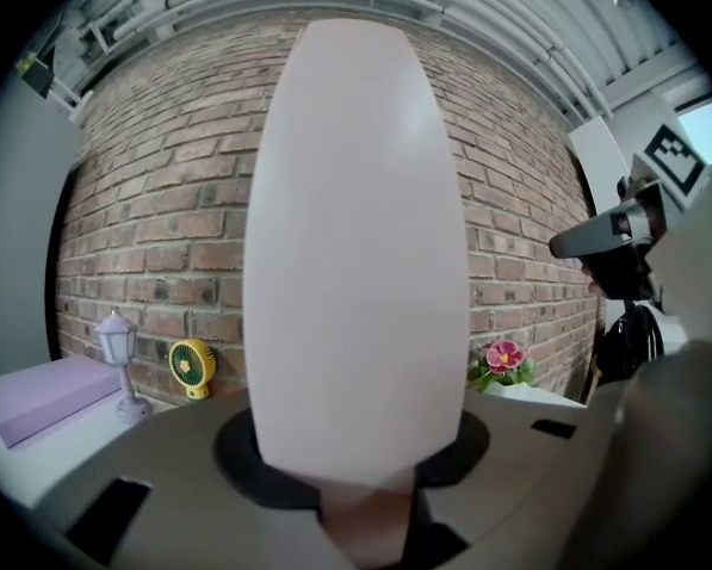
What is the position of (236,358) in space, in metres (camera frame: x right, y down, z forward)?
(-0.197, 0.121, 0.254)

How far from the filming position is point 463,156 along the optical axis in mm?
345

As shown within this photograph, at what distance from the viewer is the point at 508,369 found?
230mm

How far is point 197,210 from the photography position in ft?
0.823

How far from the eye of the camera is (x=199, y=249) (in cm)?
25.1

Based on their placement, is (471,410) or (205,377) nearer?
(471,410)

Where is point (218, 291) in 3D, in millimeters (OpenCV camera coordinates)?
(-226, 10, 255)

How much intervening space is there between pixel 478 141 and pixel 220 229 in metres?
0.656

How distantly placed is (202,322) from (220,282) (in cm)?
7.8

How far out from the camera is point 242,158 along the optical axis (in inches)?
10.47

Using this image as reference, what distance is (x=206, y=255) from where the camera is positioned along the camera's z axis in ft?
0.831

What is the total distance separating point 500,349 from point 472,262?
0.179m

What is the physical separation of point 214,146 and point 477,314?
0.649 metres

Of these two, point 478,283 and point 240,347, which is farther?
point 478,283

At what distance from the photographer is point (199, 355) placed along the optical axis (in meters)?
0.207

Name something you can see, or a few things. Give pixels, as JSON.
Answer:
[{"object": "folder", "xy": [357, 242]}]

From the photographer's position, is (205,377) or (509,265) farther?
(509,265)

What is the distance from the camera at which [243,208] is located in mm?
266
